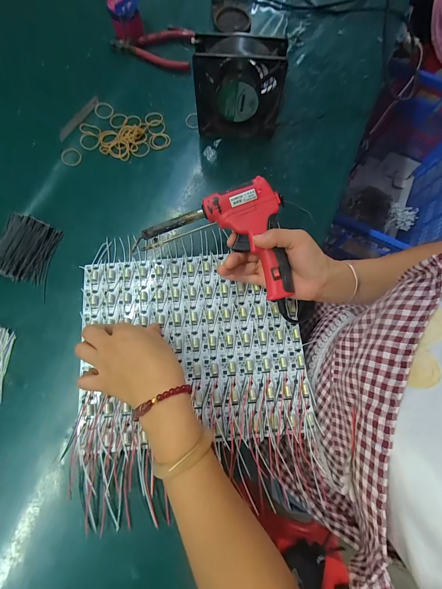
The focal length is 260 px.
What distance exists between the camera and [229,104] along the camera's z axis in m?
0.372

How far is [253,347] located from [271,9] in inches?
24.09

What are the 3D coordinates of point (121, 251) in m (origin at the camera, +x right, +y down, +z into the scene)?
(-0.144, -0.062, 0.380)

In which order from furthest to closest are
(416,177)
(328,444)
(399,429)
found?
(416,177), (328,444), (399,429)

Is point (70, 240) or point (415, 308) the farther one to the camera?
point (70, 240)

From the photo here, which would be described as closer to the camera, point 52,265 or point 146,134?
point 52,265

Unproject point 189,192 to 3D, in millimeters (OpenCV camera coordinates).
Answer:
(-48, -159, 405)

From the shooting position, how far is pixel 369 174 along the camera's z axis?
1.164 m

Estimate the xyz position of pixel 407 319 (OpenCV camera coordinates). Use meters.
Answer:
(0.157, 0.021, 0.220)

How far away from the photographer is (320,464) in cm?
33.6

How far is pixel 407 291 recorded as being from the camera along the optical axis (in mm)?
235

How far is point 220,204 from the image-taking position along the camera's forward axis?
12.57 inches

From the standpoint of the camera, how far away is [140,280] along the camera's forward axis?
1.216 ft

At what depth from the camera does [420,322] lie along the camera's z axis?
206mm

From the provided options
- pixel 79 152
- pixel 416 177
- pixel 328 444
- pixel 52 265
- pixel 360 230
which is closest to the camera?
pixel 328 444

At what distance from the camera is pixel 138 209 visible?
1.308 ft

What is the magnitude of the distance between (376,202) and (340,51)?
791 millimetres

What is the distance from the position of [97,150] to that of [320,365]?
1.544ft

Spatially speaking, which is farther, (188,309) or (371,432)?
(188,309)

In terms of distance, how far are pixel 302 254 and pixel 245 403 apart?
197 millimetres

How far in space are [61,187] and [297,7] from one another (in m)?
0.538

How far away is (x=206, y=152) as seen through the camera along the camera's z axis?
43.2 cm

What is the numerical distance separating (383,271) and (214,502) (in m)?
0.314
